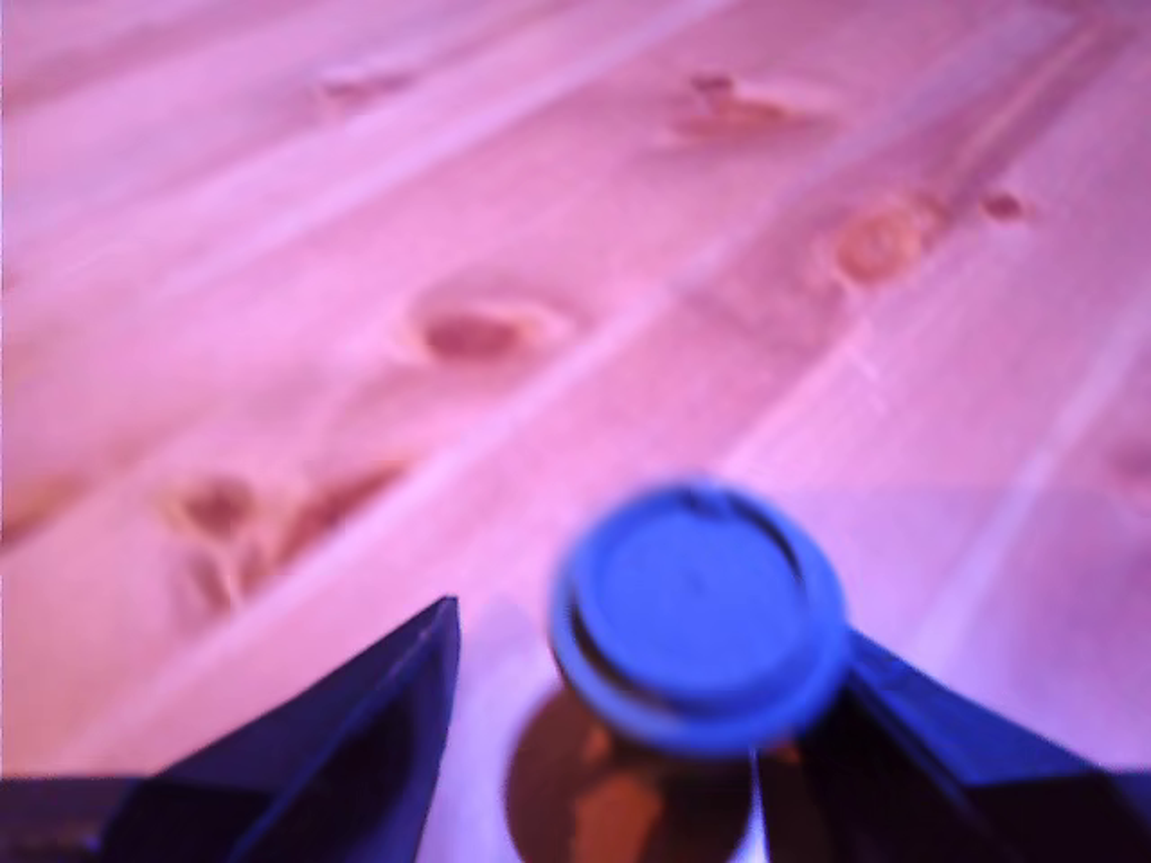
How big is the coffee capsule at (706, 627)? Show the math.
Actual size ≈ 3.4 cm
Opposite edges: (600, 521), (806, 727)
Apparent size = √((806 − 600)² + (727 − 521)²) = 291 px
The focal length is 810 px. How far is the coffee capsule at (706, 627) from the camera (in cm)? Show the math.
Depth = focal length × actual size ÷ apparent size = 810 × 3.4 ÷ 291 = 9.5 cm
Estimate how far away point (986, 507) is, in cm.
15.5
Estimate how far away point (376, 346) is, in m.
0.20
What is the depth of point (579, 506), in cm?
15.9
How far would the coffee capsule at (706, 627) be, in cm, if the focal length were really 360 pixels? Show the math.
Depth = focal length × actual size ÷ apparent size = 360 × 3.4 ÷ 291 = 4.2 cm
